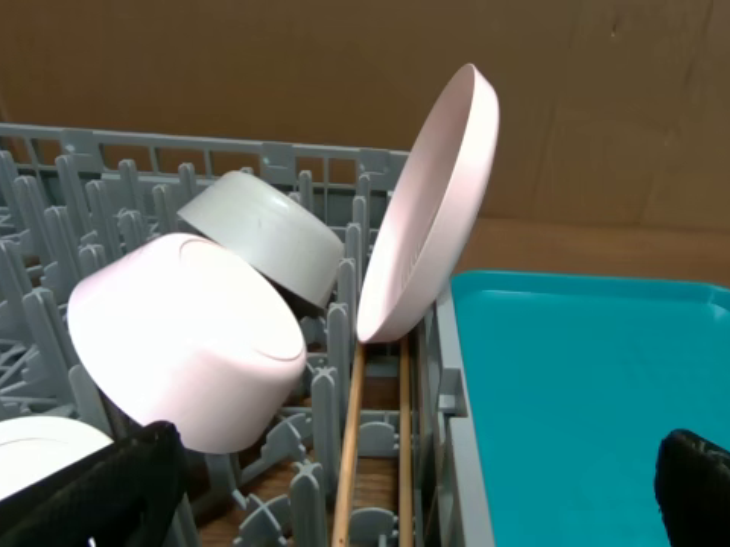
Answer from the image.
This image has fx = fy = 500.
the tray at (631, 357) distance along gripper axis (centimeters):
26
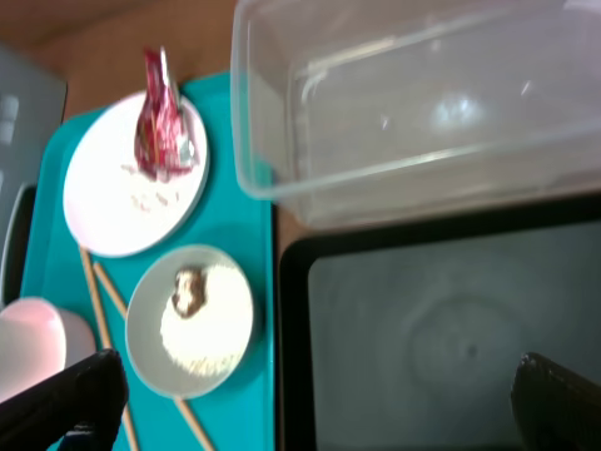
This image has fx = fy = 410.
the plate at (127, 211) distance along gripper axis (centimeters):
33
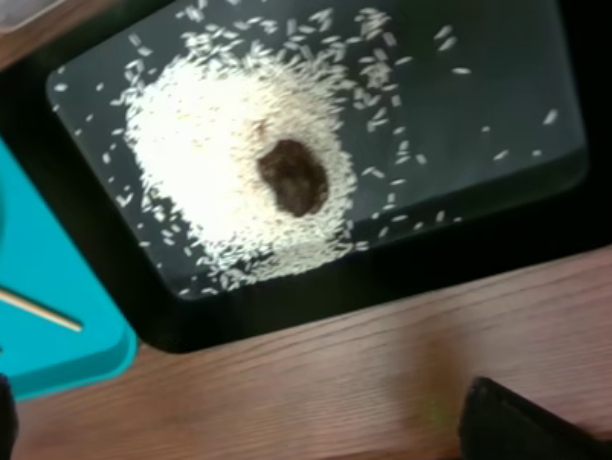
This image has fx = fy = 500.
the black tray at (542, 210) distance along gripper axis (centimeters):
16
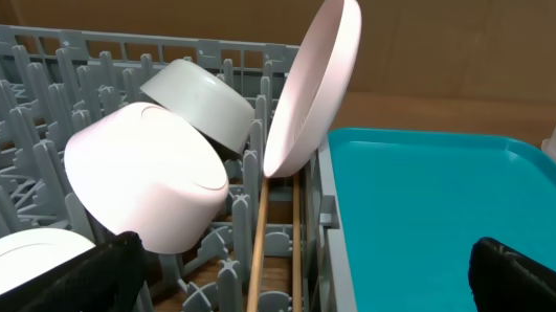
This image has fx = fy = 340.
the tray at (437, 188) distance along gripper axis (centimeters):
25
